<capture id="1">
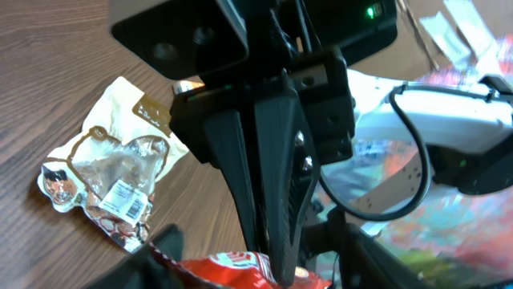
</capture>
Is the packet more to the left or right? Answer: left
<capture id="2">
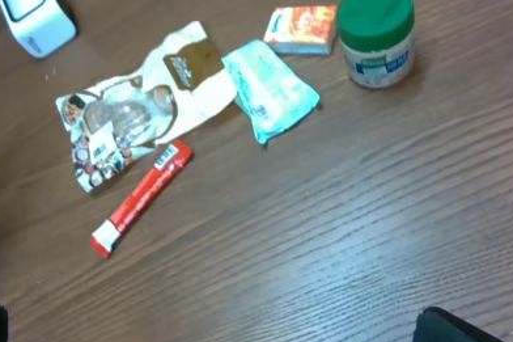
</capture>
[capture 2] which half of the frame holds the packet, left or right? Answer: left
